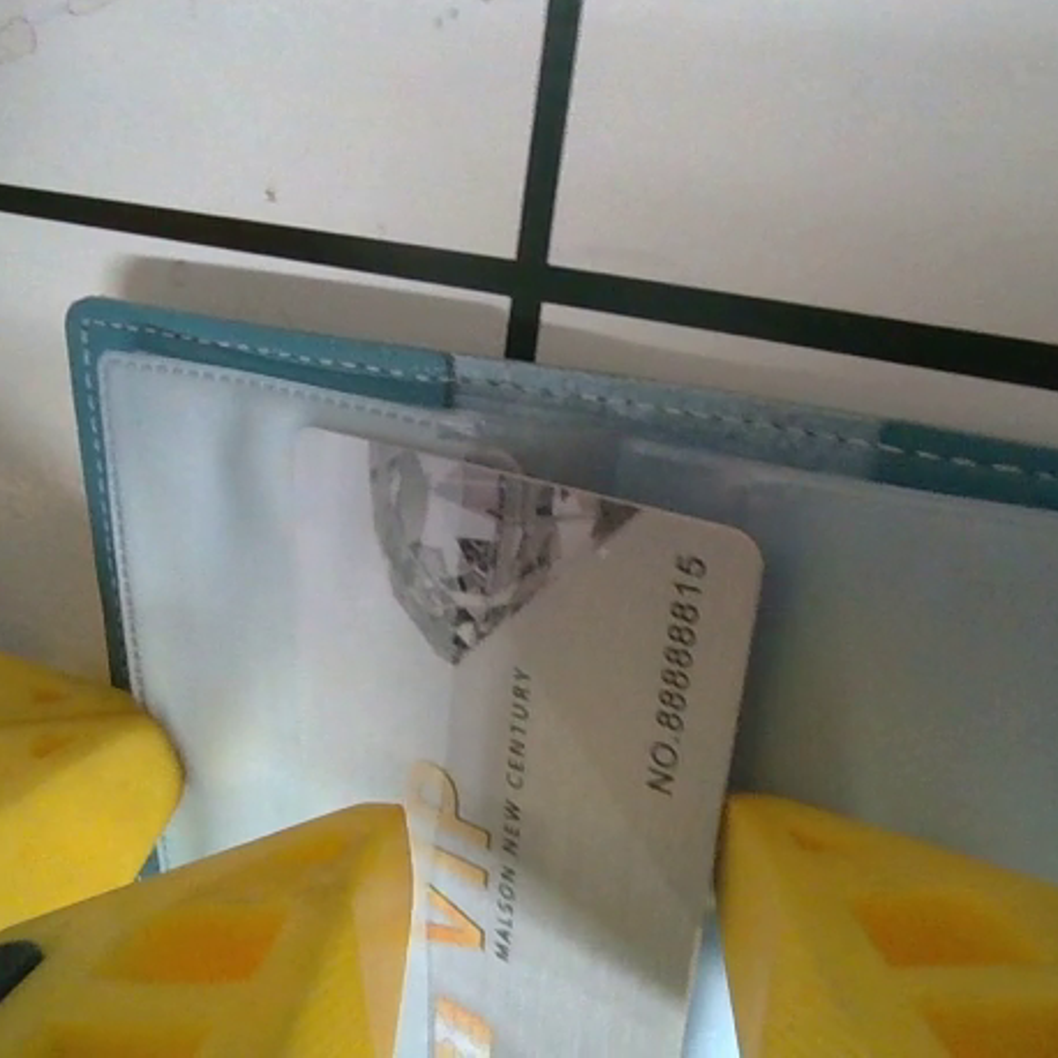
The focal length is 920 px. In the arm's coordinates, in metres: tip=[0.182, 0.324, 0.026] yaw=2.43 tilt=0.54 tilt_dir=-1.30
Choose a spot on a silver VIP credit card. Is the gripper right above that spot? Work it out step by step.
Silver VIP credit card: at (564, 714)
Spot straight below the gripper: (574, 833)
Offset right in the image ≈ -0.001 m
Offset up in the image ≈ 0.014 m
Image right, in the arm's axes = (cos(yaw), sin(yaw)) = (cos(2.43), sin(2.43)) = (-0.757, 0.653)
Image up, in the arm's axes = (-sin(yaw), cos(yaw)) = (-0.653, -0.757)
Move = offset right * image right + offset up * image up = -0.001 * (-0.757, 0.653) + 0.014 * (-0.653, -0.757) = (-0.008, -0.011) m
Goal = tip + move = (0.182, 0.324) + (-0.008, -0.011) = (0.174, 0.313) m
Distance to move = sqrt((-0.008)^2 + (-0.011)^2) = 0.014 m
Lined up (within 0.02 m)? 0.014 < 0.02, so yes
